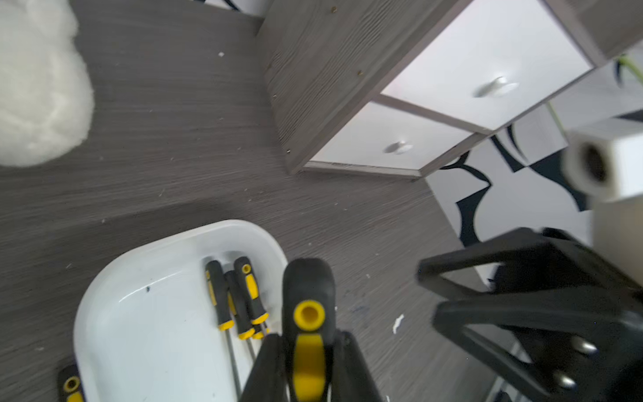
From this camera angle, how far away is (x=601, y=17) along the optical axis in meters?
0.429

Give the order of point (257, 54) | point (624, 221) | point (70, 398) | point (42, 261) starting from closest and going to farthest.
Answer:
point (624, 221), point (70, 398), point (42, 261), point (257, 54)

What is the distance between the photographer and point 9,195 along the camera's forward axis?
0.226 m

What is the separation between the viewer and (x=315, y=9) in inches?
15.10

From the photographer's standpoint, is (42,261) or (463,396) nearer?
(42,261)

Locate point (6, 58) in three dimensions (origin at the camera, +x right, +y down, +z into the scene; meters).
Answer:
(-0.205, -0.086, 0.174)

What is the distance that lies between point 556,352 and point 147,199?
1.088 feet

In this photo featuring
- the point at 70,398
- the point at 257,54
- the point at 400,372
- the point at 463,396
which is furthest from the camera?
the point at 257,54

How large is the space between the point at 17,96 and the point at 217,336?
0.235 metres

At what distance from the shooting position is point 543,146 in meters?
0.596

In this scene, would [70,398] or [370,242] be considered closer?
[70,398]

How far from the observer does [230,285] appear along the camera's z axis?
28.3 centimetres

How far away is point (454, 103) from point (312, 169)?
210mm

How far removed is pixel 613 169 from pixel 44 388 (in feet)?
1.168

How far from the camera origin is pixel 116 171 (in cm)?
28.5

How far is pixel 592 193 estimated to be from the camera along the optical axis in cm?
15.6

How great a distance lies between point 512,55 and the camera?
33.8 centimetres

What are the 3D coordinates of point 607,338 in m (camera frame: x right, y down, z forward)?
(0.123, 0.055, 0.139)

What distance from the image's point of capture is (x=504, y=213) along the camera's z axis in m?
0.657

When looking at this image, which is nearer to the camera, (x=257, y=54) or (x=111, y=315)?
(x=111, y=315)

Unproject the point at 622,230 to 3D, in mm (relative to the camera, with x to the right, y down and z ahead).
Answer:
(151, 13, 160)

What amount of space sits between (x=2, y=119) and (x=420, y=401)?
49.9 centimetres

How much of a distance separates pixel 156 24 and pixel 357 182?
0.381 metres
